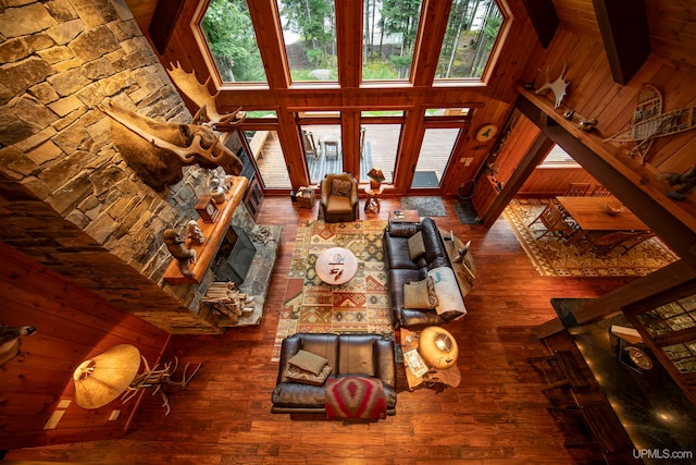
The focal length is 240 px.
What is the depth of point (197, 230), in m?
3.13
